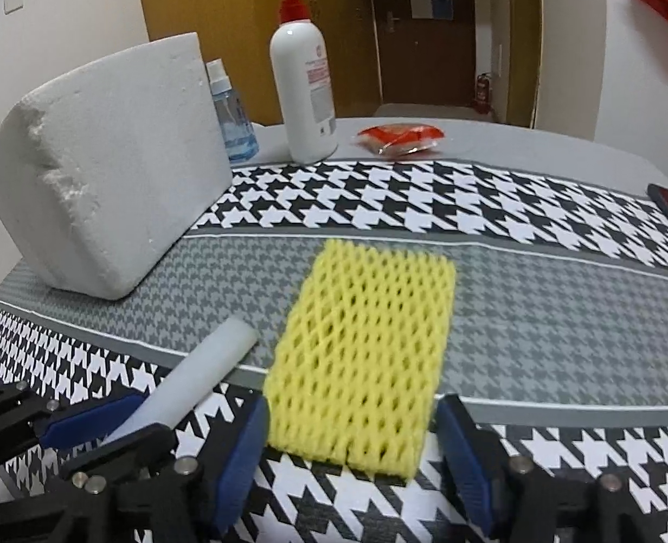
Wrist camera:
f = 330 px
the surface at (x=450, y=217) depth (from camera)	22 centimetres
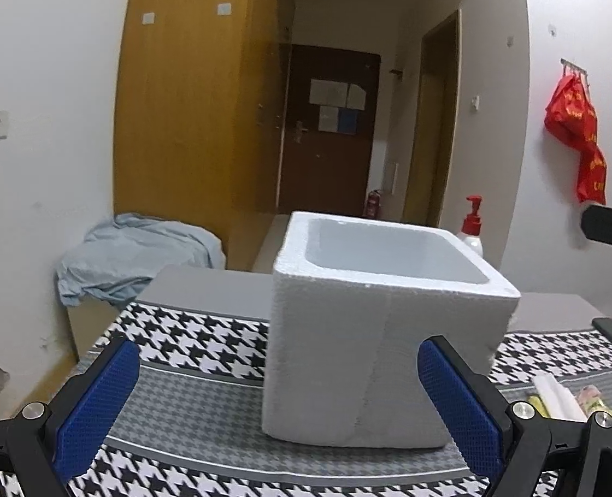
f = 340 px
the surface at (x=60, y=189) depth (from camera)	100 centimetres
